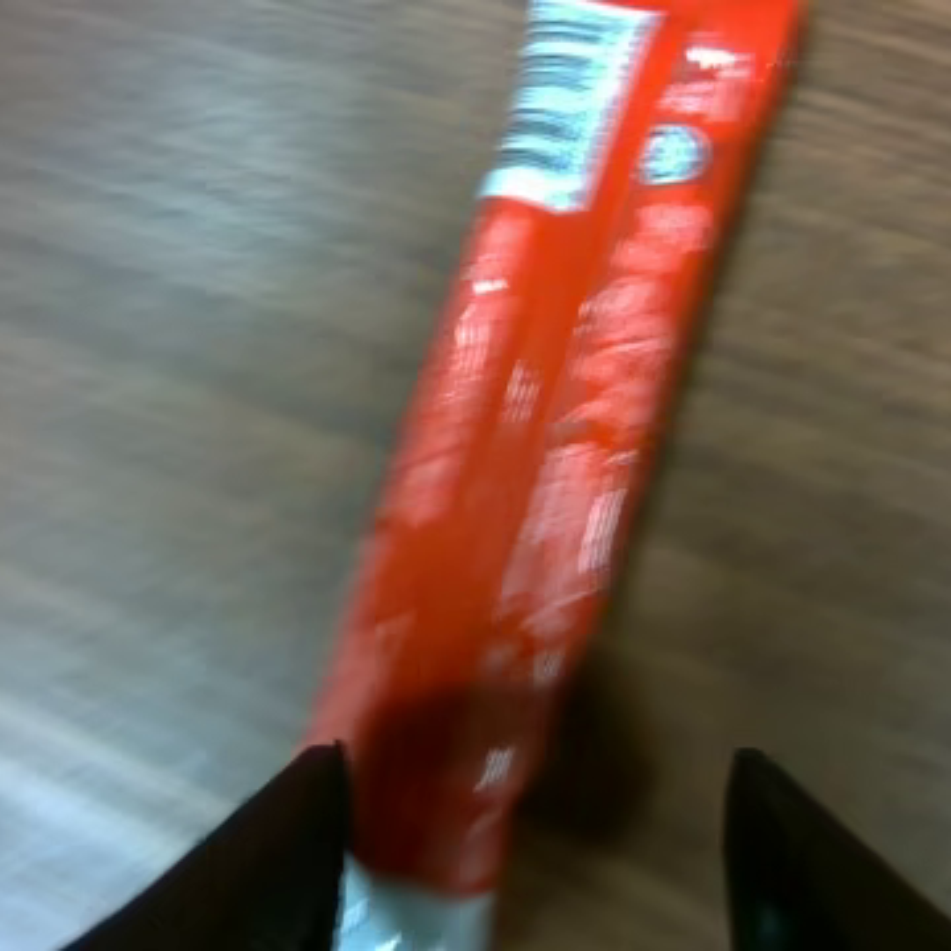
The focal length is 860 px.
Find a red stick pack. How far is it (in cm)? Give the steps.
Location: (574, 453)
Edge pixels: (405, 425), (637, 496)
Size in pixels = sqrt((637 - 405)**2 + (496 - 425)**2) = 243 px
Physical size ~ 3.1 cm
Distance from the camera = focal length * physical size / size in pixels = 860 * 3.1 / 243 = 11.0 cm
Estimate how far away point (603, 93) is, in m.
0.114
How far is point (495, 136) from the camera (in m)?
0.124
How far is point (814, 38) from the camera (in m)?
0.120
